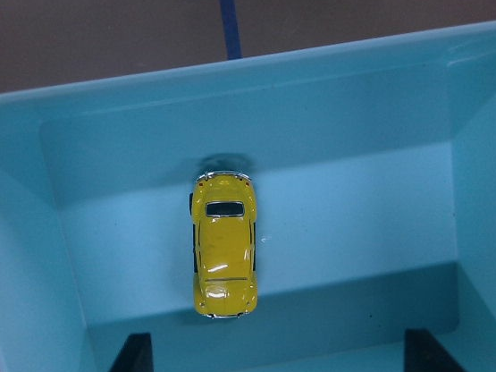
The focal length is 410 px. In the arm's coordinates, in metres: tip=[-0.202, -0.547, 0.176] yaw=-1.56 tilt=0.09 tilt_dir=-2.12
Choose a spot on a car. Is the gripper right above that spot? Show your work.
Car: pixel (222, 199)
Where the gripper would land: (249, 251)
Offset right in the image ~ -0.018 m
Offset up in the image ~ 0.036 m
Image right, in the arm's axes = (cos(yaw), sin(yaw)) = (cos(-1.56), sin(-1.56)) = (0.011, -1.000)
Image up, in the arm's axes = (-sin(yaw), cos(yaw)) = (1.000, 0.011)
Move = offset right * image right + offset up * image up = -0.018 * (0.011, -1.000) + 0.036 * (1.000, 0.011) = (0.036, 0.018) m
Goal = tip + move = (-0.202, -0.547) + (0.036, 0.018) = (-0.166, -0.529) m
Distance to move = sqrt(0.036**2 + 0.018**2) = 0.040 m
Lined up (within 0.02 m)? 0.040 >= 0.02, so no
